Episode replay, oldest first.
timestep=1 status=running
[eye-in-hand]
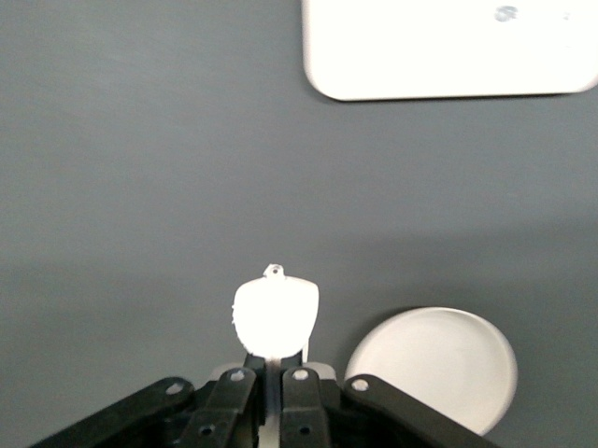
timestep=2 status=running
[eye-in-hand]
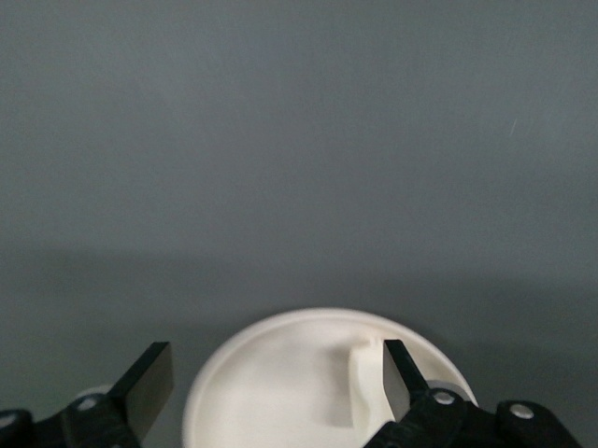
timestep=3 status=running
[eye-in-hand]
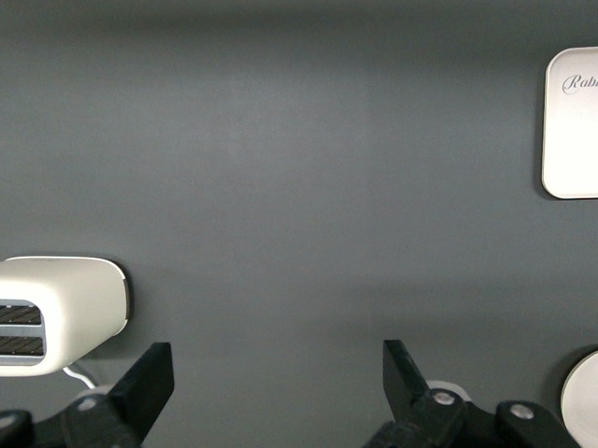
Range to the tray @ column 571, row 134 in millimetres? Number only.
550
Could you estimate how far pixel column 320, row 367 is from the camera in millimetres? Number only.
611
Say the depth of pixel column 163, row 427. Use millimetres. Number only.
638
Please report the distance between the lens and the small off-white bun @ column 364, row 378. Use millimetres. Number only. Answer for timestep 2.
262
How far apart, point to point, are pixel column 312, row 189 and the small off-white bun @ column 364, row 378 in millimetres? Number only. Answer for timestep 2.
142
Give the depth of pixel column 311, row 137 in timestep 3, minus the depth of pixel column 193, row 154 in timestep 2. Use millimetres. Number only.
322
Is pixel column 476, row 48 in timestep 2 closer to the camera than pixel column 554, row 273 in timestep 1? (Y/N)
Y
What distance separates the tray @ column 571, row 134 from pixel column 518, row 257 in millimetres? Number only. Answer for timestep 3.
203
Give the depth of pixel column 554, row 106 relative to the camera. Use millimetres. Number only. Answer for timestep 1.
387
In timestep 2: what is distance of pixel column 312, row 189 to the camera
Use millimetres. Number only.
249
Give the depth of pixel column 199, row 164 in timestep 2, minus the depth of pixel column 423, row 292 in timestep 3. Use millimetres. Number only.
-336
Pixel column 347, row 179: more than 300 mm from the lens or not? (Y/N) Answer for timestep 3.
Y
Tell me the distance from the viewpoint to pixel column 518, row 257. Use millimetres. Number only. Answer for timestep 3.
576
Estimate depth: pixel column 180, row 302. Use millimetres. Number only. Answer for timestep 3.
613
